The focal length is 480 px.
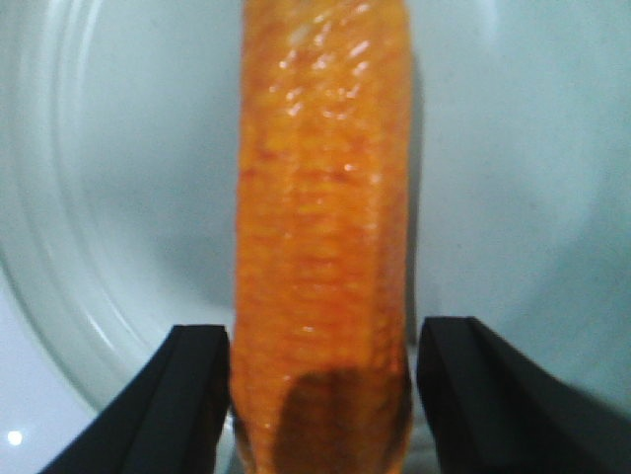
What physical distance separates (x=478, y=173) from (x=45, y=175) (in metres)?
0.125

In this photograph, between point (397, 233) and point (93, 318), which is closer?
point (397, 233)

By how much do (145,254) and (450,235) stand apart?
0.301ft

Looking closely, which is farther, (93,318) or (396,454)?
(93,318)

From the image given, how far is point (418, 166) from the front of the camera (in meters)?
0.124

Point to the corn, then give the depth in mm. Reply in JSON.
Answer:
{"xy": [319, 247], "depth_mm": 92}

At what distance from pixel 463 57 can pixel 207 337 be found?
8.7cm

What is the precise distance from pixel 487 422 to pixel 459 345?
0.021 meters

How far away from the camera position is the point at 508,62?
11.4 cm

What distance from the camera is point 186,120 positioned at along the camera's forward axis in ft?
0.457

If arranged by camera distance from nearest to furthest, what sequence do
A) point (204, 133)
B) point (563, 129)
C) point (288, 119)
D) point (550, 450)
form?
point (550, 450) → point (288, 119) → point (563, 129) → point (204, 133)

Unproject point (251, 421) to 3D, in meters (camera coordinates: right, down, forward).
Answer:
(-0.013, 0.041, 0.102)

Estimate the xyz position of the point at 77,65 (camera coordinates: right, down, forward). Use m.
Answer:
(-0.069, -0.046, 0.143)

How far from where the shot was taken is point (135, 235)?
15.1 cm

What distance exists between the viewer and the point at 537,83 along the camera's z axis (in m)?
0.113

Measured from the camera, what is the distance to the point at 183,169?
0.143 metres

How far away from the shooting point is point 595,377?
115mm

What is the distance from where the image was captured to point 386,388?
3.84 inches
